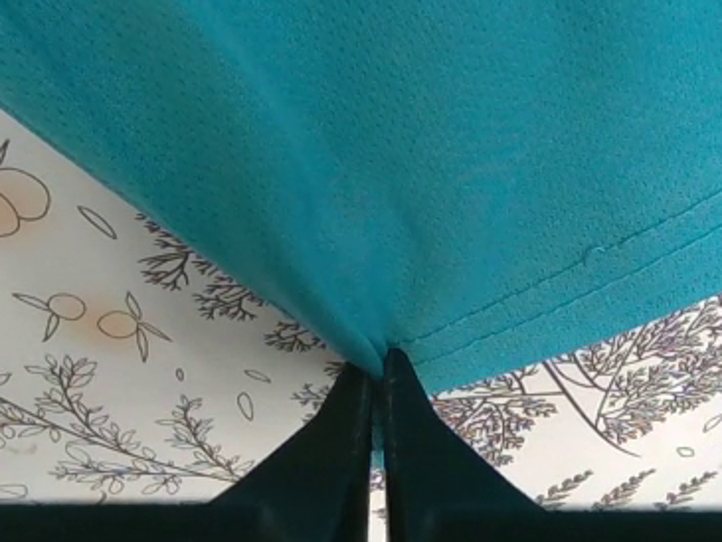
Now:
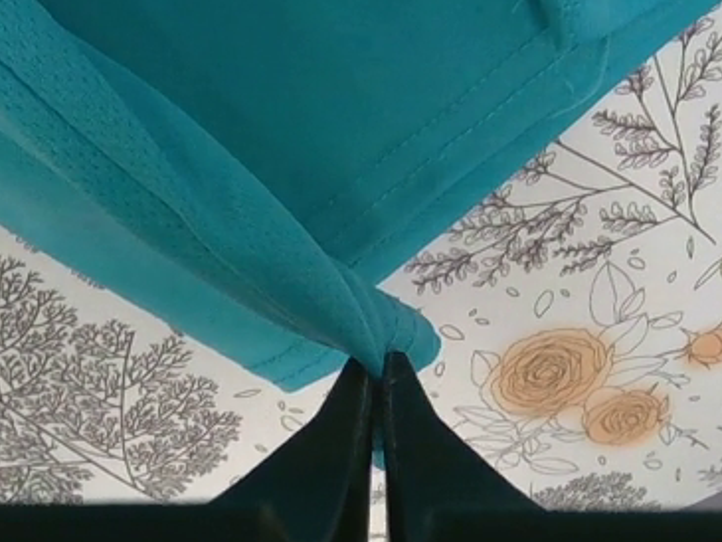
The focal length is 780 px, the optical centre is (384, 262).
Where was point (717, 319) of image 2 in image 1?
out of view
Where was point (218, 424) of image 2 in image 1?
out of view
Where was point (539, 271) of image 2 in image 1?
out of view
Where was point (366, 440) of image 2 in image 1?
on the gripper
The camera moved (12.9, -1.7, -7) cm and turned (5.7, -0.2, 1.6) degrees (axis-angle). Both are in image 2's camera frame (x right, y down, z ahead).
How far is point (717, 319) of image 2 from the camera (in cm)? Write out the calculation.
In image 1: out of view, so can't triangulate
Depth ≈ 24.2 cm
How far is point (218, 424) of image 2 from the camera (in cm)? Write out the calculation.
In image 1: out of view, so can't triangulate
Depth ≈ 23.3 cm
